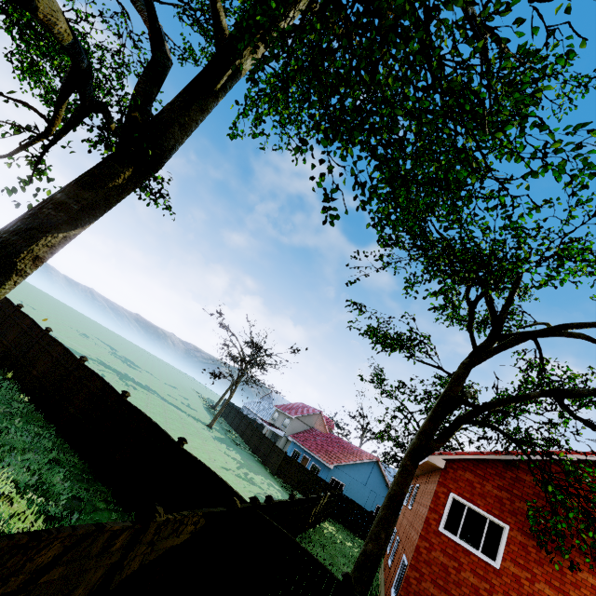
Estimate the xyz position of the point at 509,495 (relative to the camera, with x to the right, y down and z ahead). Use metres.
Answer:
(7.97, 7.44, 11.21)

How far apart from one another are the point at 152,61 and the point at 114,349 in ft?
184

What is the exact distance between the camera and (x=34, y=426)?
10.4 m

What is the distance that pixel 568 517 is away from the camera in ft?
30.9

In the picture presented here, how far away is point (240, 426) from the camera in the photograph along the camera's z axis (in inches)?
1741

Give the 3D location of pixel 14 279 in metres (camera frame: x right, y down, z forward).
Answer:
(-4.64, -0.30, 4.87)

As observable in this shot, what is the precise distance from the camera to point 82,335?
1747 inches

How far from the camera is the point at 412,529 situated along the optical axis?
13.6 m

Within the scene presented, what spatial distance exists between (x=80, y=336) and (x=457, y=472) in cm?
4803

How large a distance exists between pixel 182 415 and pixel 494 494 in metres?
28.4

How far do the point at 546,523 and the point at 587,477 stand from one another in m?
2.05

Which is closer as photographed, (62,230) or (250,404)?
(62,230)

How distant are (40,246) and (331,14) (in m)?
5.58

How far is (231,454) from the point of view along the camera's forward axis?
89.5 feet

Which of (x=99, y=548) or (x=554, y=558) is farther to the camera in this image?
(x=554, y=558)

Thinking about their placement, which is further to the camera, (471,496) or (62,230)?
(471,496)

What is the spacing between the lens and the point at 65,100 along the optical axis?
3.13 m

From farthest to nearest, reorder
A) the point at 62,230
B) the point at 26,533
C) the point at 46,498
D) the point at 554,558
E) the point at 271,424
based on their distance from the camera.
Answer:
the point at 271,424 > the point at 554,558 > the point at 46,498 > the point at 62,230 > the point at 26,533

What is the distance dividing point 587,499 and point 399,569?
7.96 meters

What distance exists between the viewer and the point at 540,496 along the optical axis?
11.0 meters

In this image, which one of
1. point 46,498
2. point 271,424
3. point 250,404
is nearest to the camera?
point 46,498

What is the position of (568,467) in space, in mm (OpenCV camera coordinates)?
(8411, 5284, 9266)

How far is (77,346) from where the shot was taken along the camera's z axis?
32312mm
